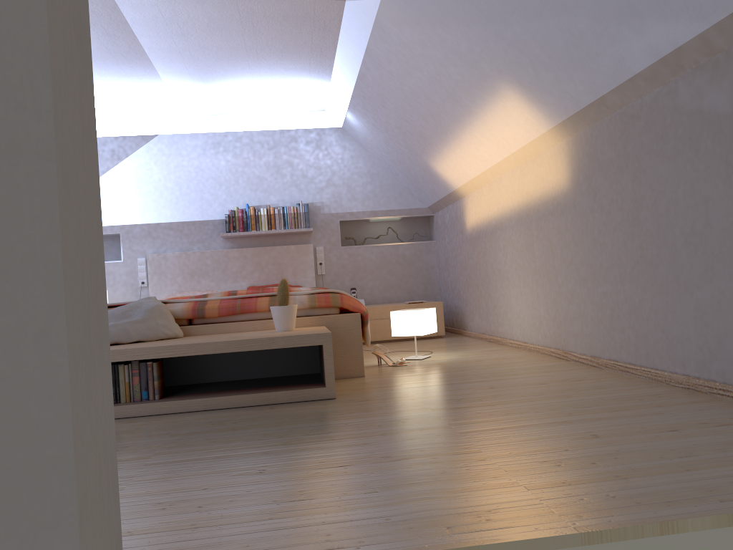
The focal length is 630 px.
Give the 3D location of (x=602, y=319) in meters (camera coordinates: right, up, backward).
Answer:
(1.21, -0.23, -3.24)

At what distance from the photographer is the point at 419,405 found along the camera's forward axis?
2607mm

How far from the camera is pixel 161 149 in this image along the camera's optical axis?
21.1ft

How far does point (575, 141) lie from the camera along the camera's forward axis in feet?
11.2

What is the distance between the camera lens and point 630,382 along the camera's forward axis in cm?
279

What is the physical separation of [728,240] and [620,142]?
0.84 m

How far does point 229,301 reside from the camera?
3658 millimetres

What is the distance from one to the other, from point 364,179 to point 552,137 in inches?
128

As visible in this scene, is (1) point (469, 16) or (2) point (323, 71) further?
(2) point (323, 71)

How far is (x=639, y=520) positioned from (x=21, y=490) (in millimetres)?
1104

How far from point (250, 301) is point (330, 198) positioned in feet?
10.3

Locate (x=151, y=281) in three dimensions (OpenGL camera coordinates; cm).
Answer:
(-213, -6, -629)

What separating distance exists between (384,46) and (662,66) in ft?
7.17

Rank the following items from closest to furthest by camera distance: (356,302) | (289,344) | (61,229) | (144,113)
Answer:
(61,229) < (289,344) < (356,302) < (144,113)

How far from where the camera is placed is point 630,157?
9.43ft

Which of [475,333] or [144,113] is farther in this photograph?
[144,113]

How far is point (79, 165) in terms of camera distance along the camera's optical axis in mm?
1035

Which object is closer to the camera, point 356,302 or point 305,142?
point 356,302

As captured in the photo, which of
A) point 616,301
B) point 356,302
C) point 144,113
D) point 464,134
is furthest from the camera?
point 144,113

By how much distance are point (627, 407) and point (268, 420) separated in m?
1.35

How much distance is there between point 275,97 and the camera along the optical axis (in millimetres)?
6055

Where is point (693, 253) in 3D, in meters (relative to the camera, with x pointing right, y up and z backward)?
(1.28, 0.09, -2.48)

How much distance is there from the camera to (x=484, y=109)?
394 centimetres
